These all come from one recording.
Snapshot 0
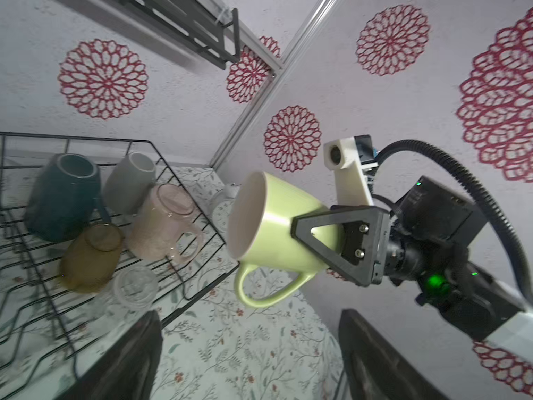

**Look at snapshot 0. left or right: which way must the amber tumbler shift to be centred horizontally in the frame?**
right

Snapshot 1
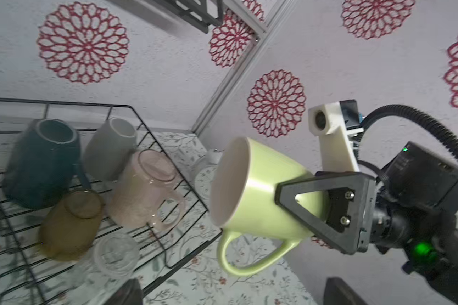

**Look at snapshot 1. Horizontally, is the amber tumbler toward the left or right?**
left

